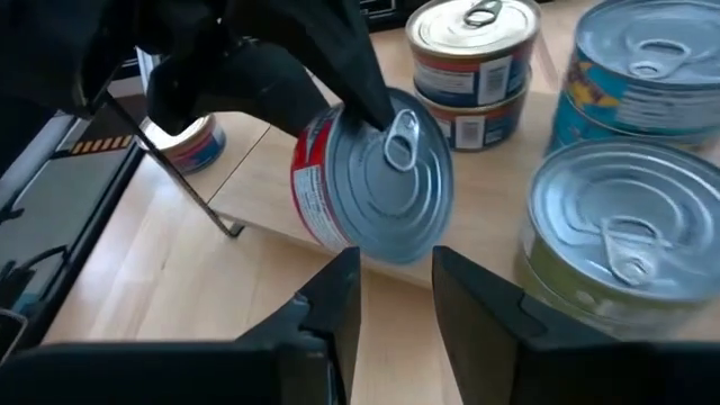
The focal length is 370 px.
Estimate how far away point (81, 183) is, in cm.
182.8
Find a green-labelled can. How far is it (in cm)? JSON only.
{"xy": [621, 242], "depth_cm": 15.4}
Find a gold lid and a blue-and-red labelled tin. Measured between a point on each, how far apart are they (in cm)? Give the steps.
Gold lid: pixel (458, 28), depth ≈ 23.5 cm
Blue-and-red labelled tin: pixel (470, 50), depth ≈ 21.8 cm
Offset across the image ≈ 2.1 cm
Depth offset = 23.5 − 21.8 = 1.7 cm
Straight-line distance = √(offset across the image² + depth offset²) = √(2.1² + 1.7²) = 2.7 cm
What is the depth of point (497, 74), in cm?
22.6
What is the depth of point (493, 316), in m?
0.067
